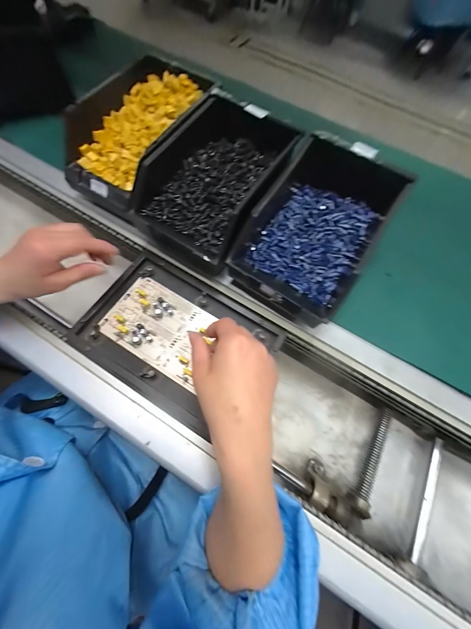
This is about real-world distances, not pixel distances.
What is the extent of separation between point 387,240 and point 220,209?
0.282 metres

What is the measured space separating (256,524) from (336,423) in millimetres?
271

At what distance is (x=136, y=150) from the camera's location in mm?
377

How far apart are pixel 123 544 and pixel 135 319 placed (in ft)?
0.811

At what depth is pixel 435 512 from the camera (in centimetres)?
38.5

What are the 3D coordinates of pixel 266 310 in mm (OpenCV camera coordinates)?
(46, -8, 357)

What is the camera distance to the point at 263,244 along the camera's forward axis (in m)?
0.354

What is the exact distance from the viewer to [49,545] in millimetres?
195

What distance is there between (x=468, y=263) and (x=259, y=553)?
486mm

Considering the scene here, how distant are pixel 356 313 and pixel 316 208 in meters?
0.198

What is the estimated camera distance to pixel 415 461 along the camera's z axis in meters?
0.397

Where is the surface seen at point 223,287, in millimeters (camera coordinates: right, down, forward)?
(-20, -44, 366)

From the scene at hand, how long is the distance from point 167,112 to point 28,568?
22.26 inches

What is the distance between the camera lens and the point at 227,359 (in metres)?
0.204

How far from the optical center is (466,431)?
1.039 ft

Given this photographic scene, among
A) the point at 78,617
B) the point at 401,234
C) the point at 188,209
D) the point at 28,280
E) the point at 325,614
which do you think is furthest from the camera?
the point at 325,614

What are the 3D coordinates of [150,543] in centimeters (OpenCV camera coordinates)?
(-13.3, 35.2, 36.8)

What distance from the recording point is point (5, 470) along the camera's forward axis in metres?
0.209

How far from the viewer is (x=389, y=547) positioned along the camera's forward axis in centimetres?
35.1

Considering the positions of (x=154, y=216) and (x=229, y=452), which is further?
(x=154, y=216)

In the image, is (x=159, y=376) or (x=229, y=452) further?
(x=159, y=376)

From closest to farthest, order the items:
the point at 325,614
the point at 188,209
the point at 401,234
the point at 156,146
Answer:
the point at 156,146 < the point at 188,209 < the point at 401,234 < the point at 325,614

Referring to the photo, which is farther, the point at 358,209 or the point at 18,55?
the point at 18,55
